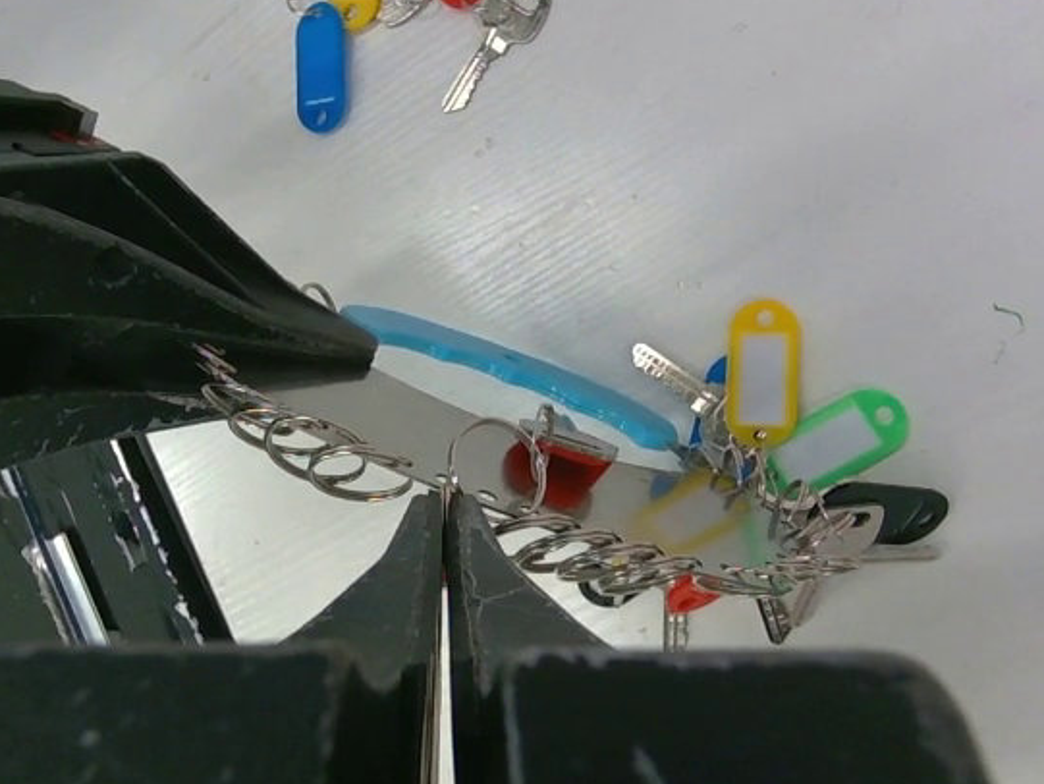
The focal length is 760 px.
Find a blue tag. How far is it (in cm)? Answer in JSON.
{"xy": [323, 33], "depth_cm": 28.8}
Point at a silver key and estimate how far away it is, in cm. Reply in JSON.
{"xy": [516, 24], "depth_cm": 26.9}
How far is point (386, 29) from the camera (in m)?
0.29
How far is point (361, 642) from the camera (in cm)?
7.8
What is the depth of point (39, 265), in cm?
13.0
